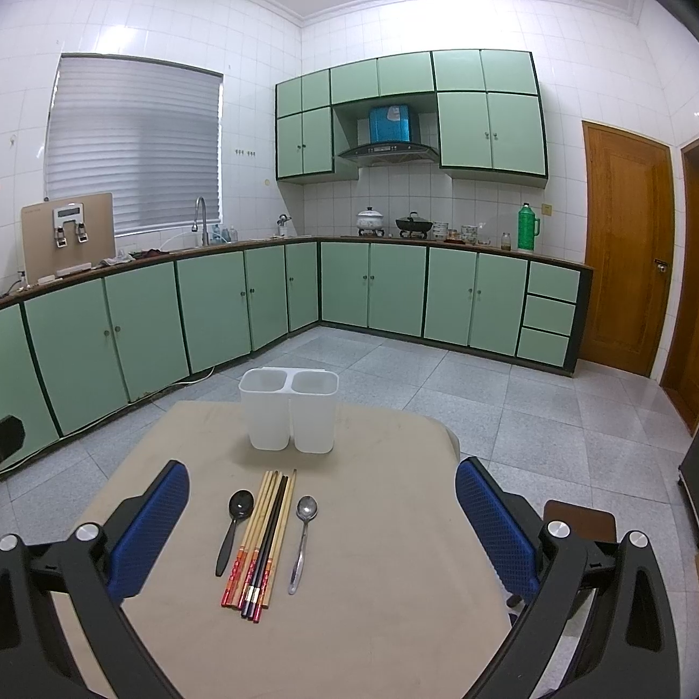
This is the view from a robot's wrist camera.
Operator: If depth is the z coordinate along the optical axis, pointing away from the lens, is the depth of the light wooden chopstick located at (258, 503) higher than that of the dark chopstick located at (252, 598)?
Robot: yes
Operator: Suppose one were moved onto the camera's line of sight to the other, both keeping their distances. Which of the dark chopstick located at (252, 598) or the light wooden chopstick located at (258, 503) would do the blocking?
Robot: the dark chopstick
